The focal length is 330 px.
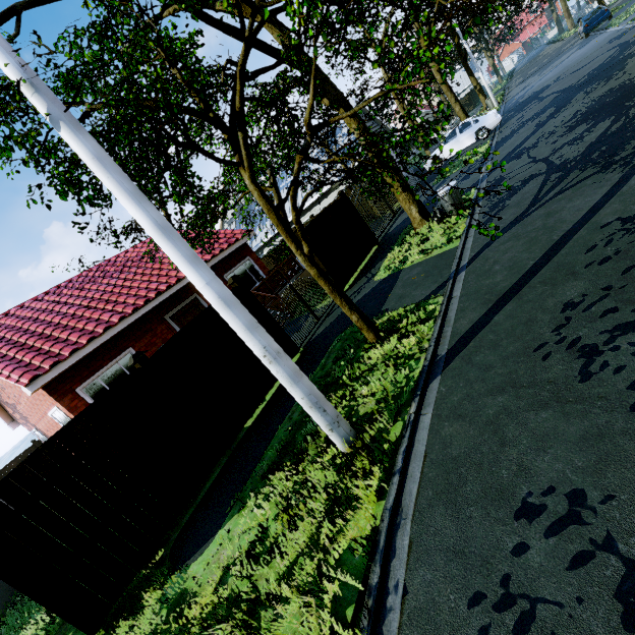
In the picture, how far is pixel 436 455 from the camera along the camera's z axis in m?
3.49

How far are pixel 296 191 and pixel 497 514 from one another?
4.35m

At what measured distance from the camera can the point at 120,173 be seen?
10.9 ft

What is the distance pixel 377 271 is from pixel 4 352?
11847 millimetres

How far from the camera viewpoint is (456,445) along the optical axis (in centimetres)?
341

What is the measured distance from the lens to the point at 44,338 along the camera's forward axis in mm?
10481

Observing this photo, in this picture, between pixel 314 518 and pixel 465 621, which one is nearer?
pixel 465 621

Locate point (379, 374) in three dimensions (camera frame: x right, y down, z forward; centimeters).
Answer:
(104, 97, 546)

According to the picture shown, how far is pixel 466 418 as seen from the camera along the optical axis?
11.8 feet

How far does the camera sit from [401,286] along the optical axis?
8022 millimetres

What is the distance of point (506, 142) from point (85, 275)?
19.6 meters

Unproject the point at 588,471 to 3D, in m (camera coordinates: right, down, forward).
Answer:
(2.06, 1.17, 2.44)

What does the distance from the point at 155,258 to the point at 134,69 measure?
12275mm

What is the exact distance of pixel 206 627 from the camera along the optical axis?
359cm

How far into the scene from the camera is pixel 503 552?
239 cm

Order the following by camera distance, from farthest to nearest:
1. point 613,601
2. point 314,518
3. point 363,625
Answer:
1. point 314,518
2. point 363,625
3. point 613,601

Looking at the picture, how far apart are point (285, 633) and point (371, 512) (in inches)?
50.8

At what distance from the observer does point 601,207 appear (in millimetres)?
5205

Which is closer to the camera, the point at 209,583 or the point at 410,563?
the point at 410,563

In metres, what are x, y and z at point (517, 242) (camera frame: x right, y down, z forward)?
(3.78, -1.41, 6.11)

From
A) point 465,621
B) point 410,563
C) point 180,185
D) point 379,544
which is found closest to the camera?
point 465,621

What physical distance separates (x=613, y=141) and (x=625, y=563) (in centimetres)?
849

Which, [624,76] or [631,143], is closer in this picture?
[631,143]
